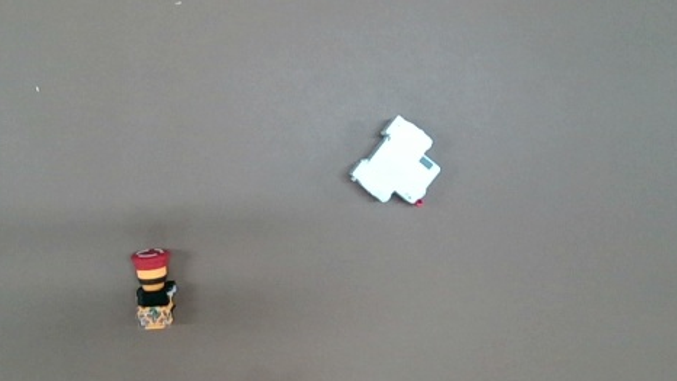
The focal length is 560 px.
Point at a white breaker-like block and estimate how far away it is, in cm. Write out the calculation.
Position in the image: (400, 167)
Edges: (376, 198), (426, 134)
Span in the image = sqrt((426 - 376)^2 + (198 - 134)^2) = 81 px
True span ≈ 7.8 cm
Depth = focal length * true span / span in the image = 560 * 7.8 / 81 = 53.9 cm
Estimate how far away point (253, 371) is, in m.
0.599
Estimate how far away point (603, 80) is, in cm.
57.3
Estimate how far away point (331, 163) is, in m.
0.579
